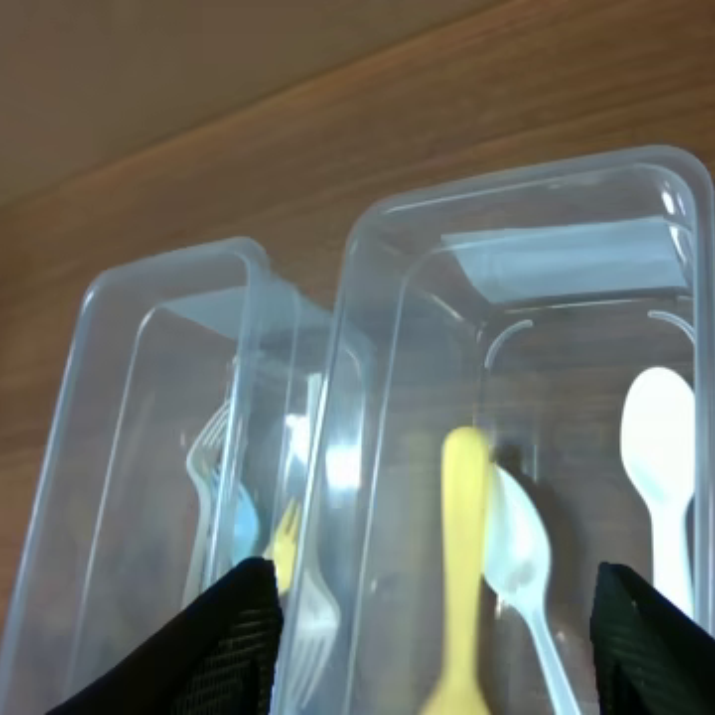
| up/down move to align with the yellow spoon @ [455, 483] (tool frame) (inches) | down by 4 |
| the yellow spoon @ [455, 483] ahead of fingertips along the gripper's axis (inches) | 7 |
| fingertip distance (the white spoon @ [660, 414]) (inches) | 7 |
